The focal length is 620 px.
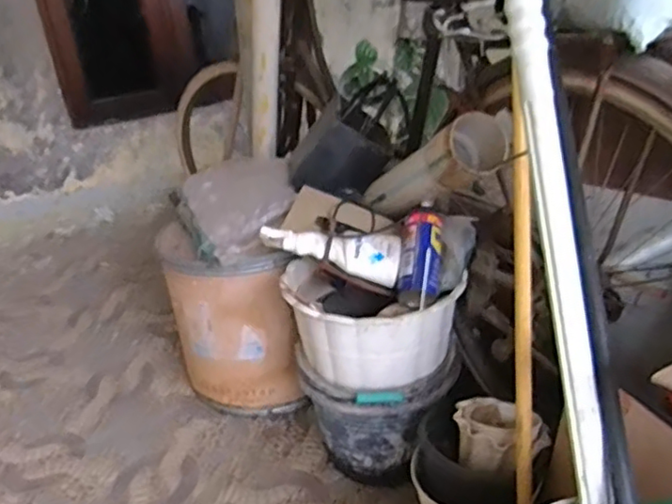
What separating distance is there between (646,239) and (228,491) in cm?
92.8

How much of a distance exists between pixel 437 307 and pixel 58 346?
1.227m

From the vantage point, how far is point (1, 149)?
8.294 feet

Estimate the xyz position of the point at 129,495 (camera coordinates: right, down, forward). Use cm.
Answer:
(-41.0, 48.2, 123.9)

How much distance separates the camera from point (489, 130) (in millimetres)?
965

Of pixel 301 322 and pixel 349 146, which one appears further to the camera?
pixel 349 146

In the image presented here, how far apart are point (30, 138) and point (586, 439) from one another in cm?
253.0

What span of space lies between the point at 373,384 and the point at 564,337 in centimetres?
47.5

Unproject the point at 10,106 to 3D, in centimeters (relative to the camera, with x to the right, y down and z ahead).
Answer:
(-130.3, -58.2, 250.1)

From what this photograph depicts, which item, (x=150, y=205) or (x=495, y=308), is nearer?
(x=495, y=308)

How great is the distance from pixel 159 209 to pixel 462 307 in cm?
175.9

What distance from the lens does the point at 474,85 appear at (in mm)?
1090

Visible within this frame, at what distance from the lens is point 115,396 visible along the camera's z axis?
153.3 cm

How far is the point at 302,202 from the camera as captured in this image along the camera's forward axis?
1168 millimetres

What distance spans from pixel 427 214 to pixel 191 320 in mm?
585

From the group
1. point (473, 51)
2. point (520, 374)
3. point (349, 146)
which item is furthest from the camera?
point (349, 146)

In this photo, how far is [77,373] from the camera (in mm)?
1639

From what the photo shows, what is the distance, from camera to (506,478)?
3.095 ft

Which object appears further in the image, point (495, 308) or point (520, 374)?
point (495, 308)

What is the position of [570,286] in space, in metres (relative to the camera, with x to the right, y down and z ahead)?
(0.244, 0.036, 0.652)

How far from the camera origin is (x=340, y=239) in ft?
3.553

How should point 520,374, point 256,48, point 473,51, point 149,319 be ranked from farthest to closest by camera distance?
point 149,319 > point 256,48 > point 473,51 > point 520,374

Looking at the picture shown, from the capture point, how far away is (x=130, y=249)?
90.12 inches
